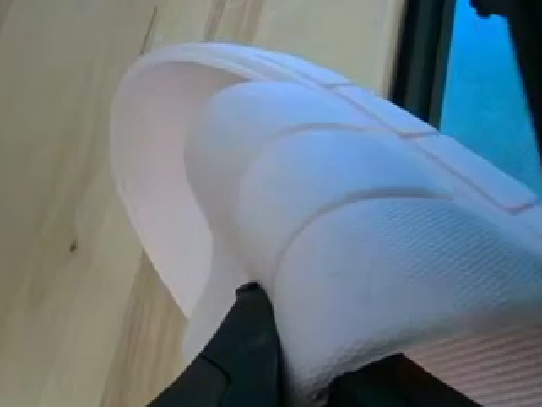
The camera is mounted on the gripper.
How much more distant than the pink slide at (346, 244) is pixel (26, 48)? [cm]
16.3cm
How much more distant than pixel (58, 311) is pixel (228, 32)? [cm]
5.9cm
the depth at pixel (2, 178)? [cm]
23.8cm
For this image, determine the depth of pixel (102, 338). [cm]
22.7cm
